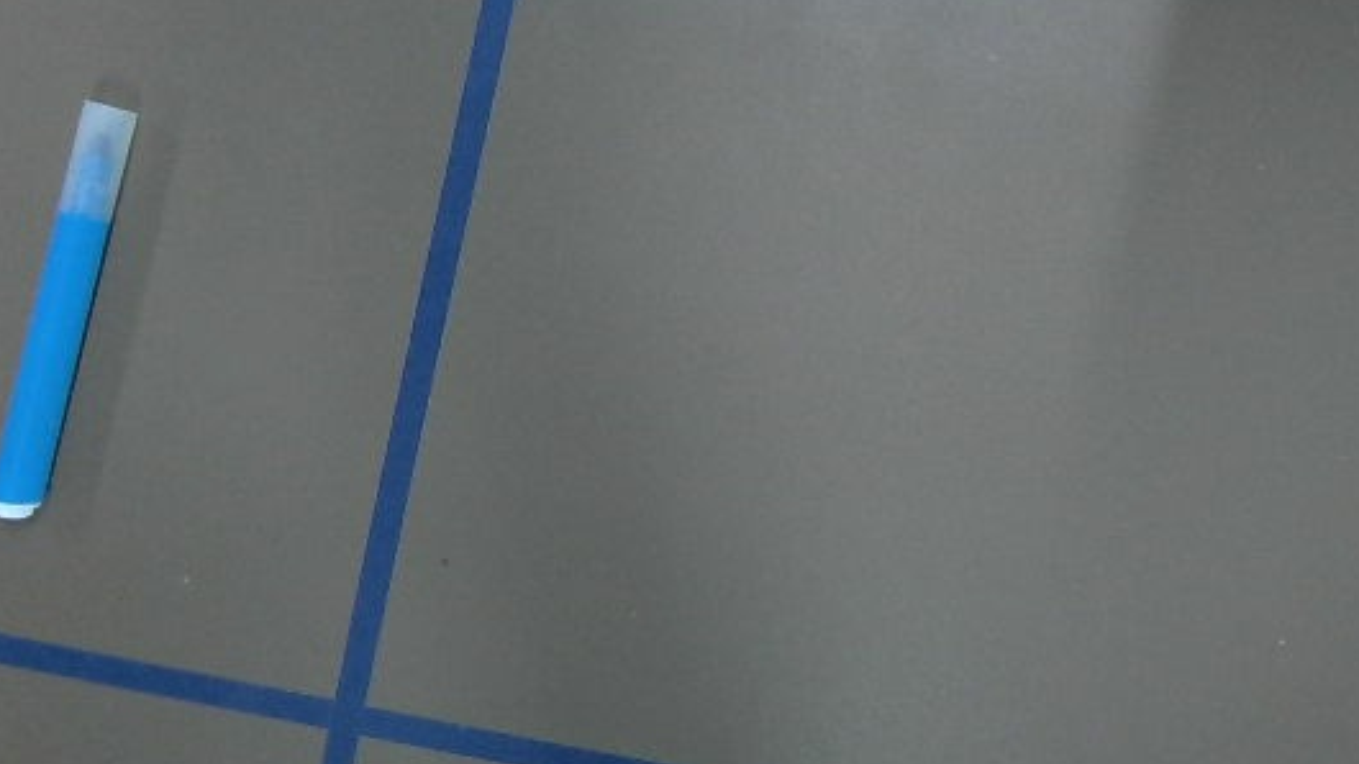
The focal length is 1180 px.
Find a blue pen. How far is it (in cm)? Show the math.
Position in the image: (83, 221)
Opposite edges: (10, 519), (111, 108)
Size in the image = √((111 − 10)² + (519 − 108)²) = 423 px
True size ≈ 13.2 cm
Distance = focal length × true size ÷ size in the image = 1180 × 13.2 ÷ 423 = 36.8 cm
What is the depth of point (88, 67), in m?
0.374
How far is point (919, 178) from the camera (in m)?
0.382
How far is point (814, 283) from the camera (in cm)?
38.3
